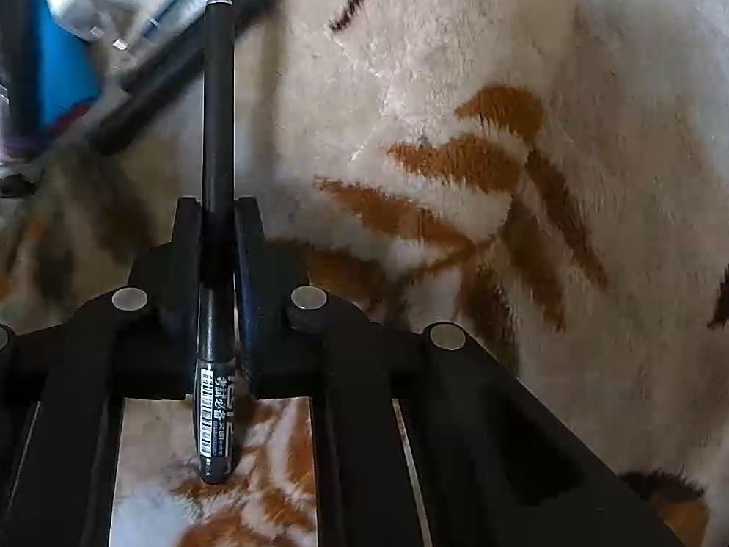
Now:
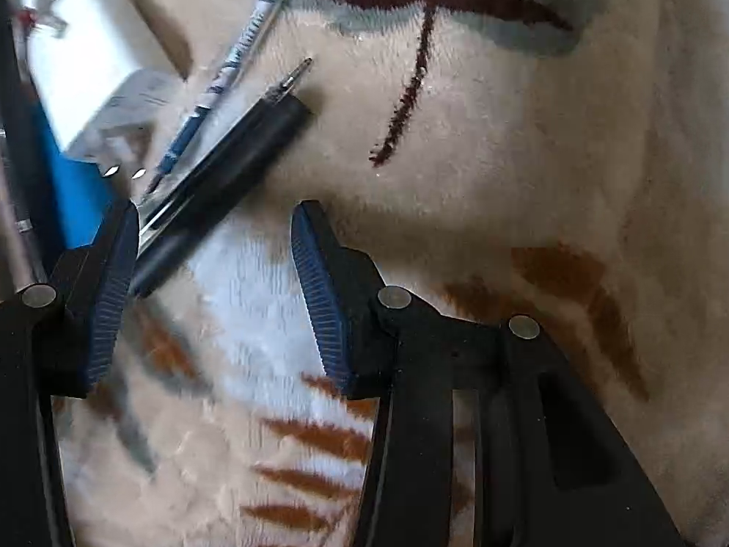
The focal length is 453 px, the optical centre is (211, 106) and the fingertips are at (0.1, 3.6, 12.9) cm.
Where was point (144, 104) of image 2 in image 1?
out of view
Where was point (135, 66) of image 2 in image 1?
out of view
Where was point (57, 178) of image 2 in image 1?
[43, 51]
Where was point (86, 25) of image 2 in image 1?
out of view
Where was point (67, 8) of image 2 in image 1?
out of view
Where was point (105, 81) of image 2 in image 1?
out of view
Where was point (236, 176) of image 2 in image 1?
[209, 42]
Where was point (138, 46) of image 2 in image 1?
out of view
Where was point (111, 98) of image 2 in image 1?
out of view
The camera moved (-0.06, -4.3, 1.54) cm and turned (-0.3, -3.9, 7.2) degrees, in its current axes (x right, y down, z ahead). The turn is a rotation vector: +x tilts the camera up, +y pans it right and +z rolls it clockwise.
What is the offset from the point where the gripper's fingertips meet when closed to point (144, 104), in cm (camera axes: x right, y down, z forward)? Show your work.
Match in image 1: out of view, so can't triangulate
Depth by eye ≈ 14.9 cm
Right of the camera = (x − centre x) × depth / focal length = (144 − 211) × 14.9 / 453 = -2.2 cm
Down from the camera = (y − centre y) × depth / focal length = (104 − 106) × 14.9 / 453 = -0.1 cm
Offset = (right, down, depth) − fingertips = (-2.2, -0.1, 14.9) − (0.1, 3.6, 12.9) = (-2.3, -3.7, 2.0) cm
If I closed now, would that point be between the fingertips? no
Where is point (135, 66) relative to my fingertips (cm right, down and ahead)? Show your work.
Match in image 1: out of view, so can't triangulate
Depth by eye ≈ 13.6 cm
Right of the camera = (x − centre x) × depth / focal length = (135 − 211) × 13.6 / 453 = -2.3 cm
Down from the camera = (y − centre y) × depth / focal length = (66 − 106) × 13.6 / 453 = -1.2 cm
Offset = (right, down, depth) − fingertips = (-2.3, -1.2, 13.6) − (0.1, 3.6, 12.9) = (-2.4, -4.8, 0.7) cm
If I closed now, would that point be between the fingertips? no
